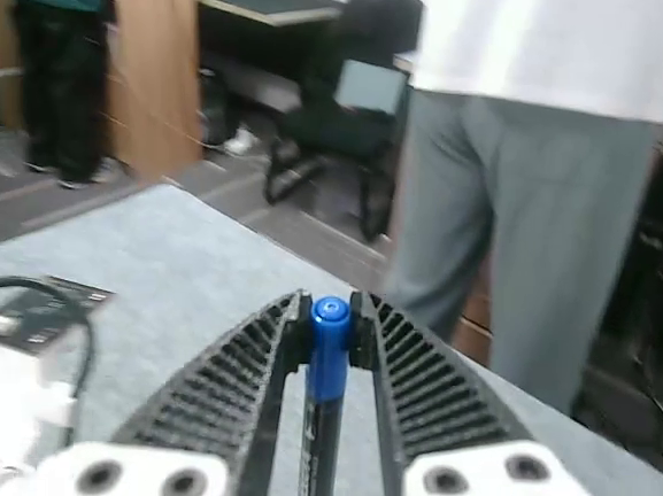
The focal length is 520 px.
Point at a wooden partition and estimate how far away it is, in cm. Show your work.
Pixel: (149, 54)
Edges: (110, 63), (197, 60)
Size in pixels = √((197 − 110)² + (63 − 60)²) = 87 px
Real size ≈ 27.0 cm
Distance from the camera = focal length × real size ÷ size in pixels = 520 × 27.0 ÷ 87 = 161.4 cm
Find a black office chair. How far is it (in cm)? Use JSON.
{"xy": [333, 131], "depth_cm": 161.1}
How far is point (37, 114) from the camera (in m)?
1.688
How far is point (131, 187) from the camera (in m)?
1.821
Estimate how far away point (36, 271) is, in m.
0.591
